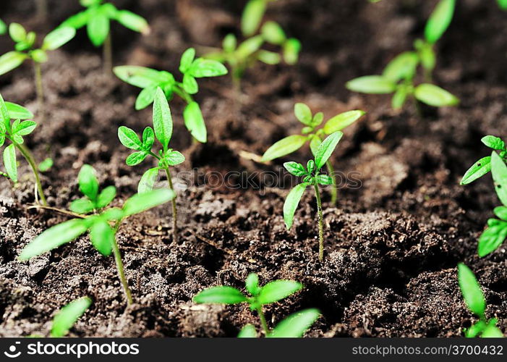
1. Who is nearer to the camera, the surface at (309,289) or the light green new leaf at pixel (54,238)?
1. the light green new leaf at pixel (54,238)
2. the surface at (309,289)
1
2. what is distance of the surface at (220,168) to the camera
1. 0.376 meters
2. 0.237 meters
1
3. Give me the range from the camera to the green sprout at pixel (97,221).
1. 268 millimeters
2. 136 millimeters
1
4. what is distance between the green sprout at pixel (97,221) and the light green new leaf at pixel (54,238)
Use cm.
1.6 centimeters
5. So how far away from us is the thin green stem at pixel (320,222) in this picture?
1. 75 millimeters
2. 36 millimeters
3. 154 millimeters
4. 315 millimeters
4
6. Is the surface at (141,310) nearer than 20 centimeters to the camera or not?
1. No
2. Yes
1
